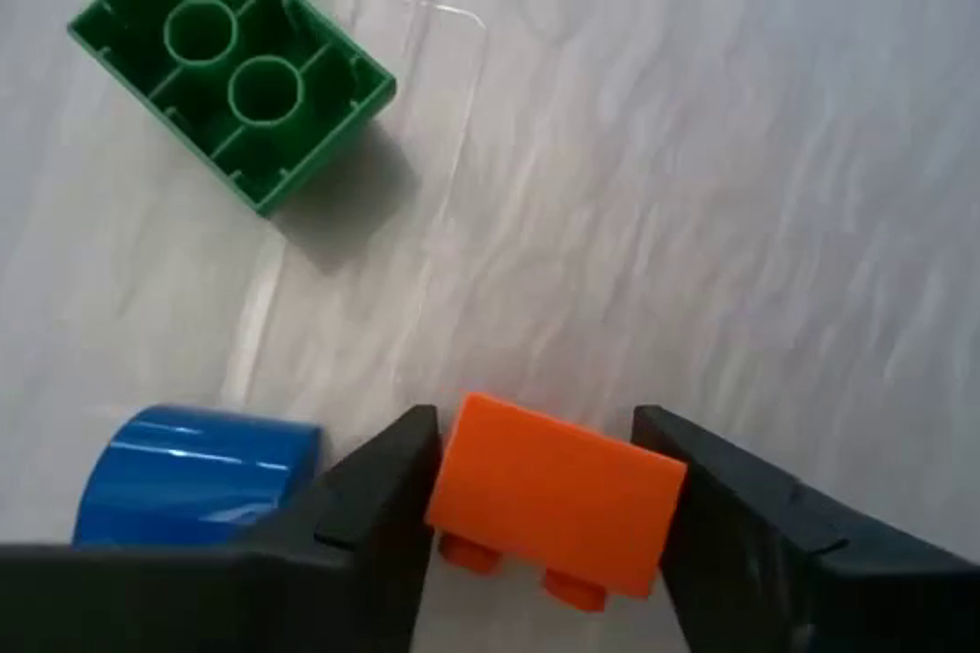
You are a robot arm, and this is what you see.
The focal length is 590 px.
[request] How long is the orange block in reality? [centimeters] Just the number.
[reply] 3.0
[request] What is the depth value of the orange block? [centimeters] Just the number.
[reply] 7.7
[request] Give me the width of the orange block, please. [centimeters] Just the number.
[reply] 1.9
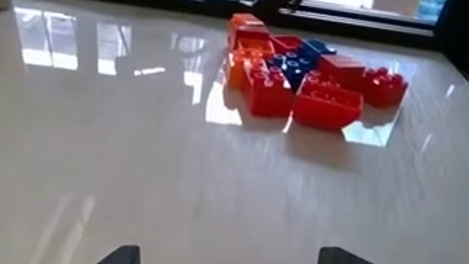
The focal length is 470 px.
[request] What is the depth value of the red block located at (384,85)? [centimeters] Just the number.
[reply] 39.9
[request] Give me the width of the red block located at (384,85), please. [centimeters] Just the number.
[reply] 3.9
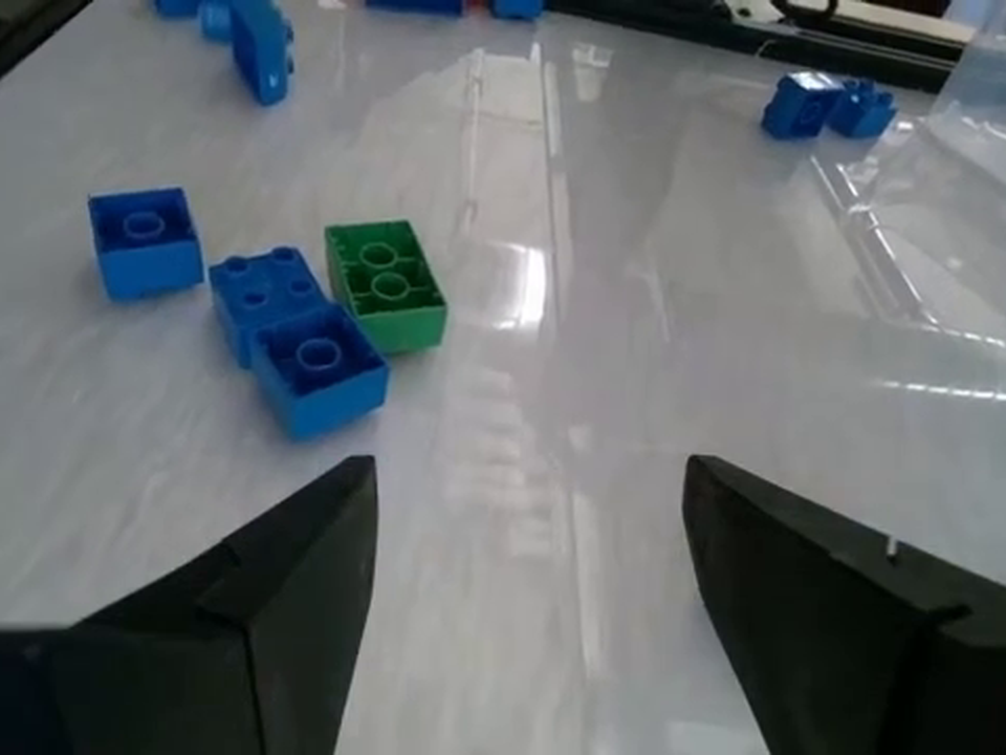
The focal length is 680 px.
[request] What is the depth value of the long blue block located at (260,30)? [centimeters] Just the number.
[reply] 31.5
[request] Give me the width of the green block located at (382,282), please. [centimeters] Just the number.
[reply] 3.5
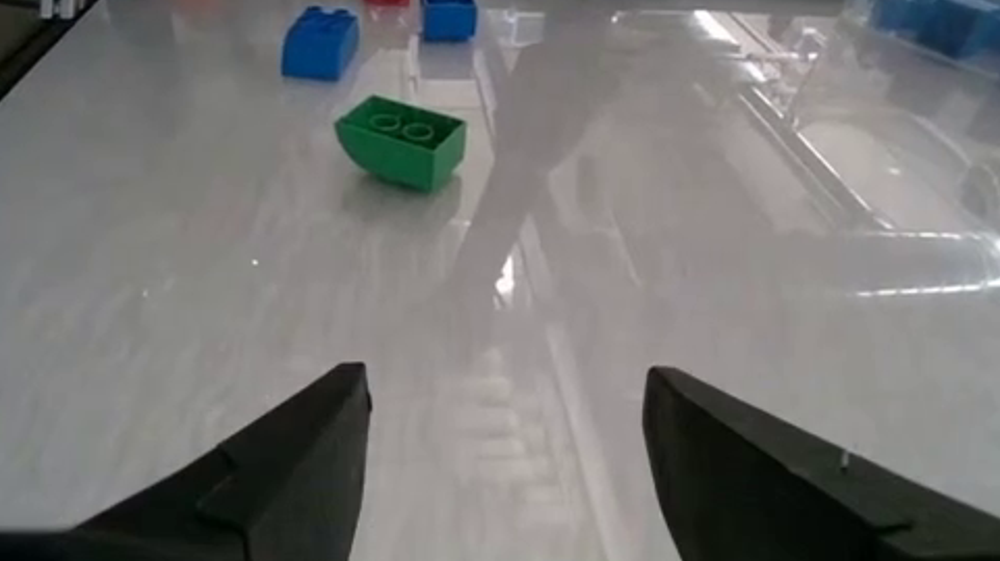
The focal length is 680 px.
[request] What is the depth value of the green block? [centimeters] Just the number.
[reply] 28.3
